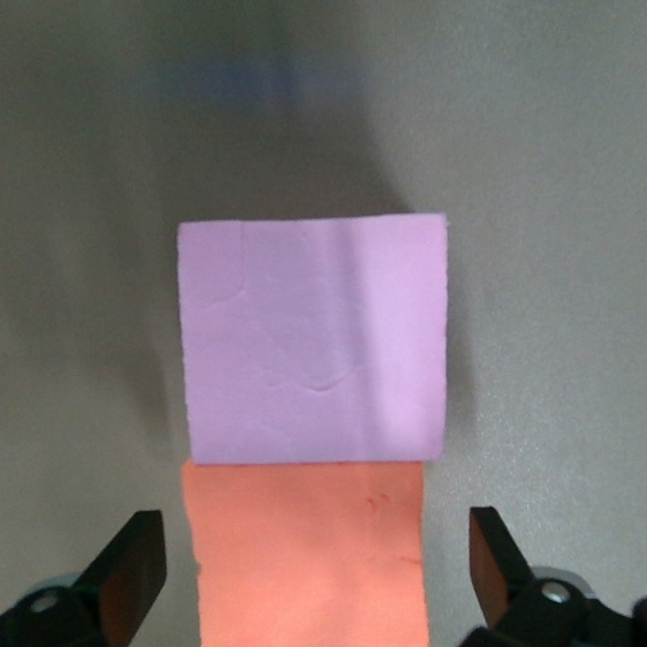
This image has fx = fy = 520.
- left/right distance from the fingertips to the orange block @ (306, 553)
- 0.1 cm to the left, approximately.
- How far off is the pink block @ (313, 337) from the hand's fingertips?
- approx 6.9 cm
